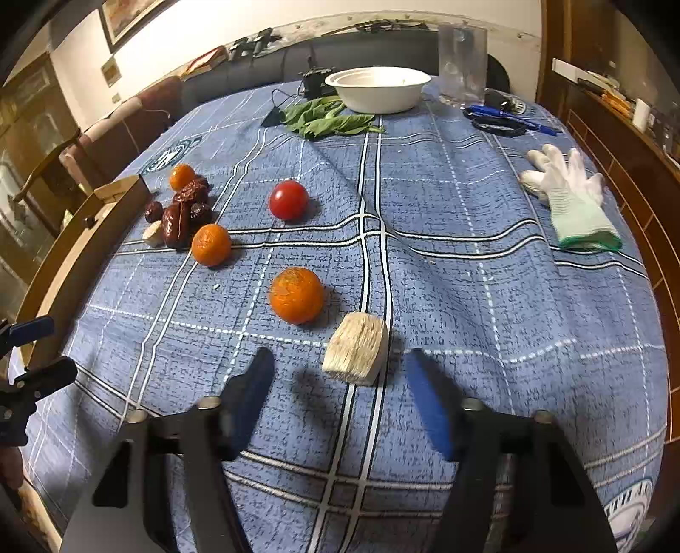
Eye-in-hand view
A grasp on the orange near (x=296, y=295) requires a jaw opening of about 0.030m.
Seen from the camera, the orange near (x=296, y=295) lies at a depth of 0.130m.
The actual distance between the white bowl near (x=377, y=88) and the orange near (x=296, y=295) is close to 0.269m.
